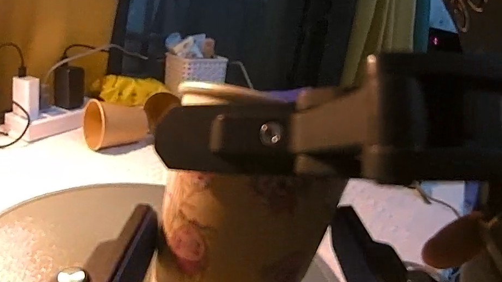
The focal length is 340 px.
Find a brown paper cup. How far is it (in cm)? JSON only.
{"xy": [108, 123], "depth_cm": 41.4}
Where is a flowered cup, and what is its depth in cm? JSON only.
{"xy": [239, 242], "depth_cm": 9.4}
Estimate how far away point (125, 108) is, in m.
0.451
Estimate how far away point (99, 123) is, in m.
0.442
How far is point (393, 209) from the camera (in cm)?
38.7
